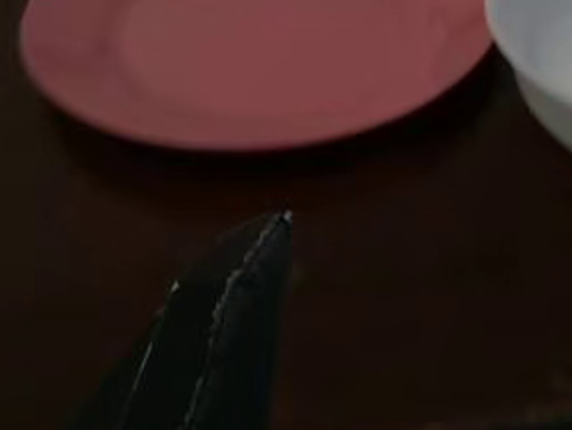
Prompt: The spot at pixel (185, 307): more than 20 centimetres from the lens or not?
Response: No

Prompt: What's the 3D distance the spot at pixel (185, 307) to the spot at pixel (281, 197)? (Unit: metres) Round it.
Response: 0.20 metres

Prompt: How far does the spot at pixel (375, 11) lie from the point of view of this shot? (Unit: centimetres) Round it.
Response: 35 centimetres

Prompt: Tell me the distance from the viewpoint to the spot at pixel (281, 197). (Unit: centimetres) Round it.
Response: 29 centimetres

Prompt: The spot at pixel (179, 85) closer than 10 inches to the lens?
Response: No

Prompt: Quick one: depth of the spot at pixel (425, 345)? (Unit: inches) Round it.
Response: 10 inches

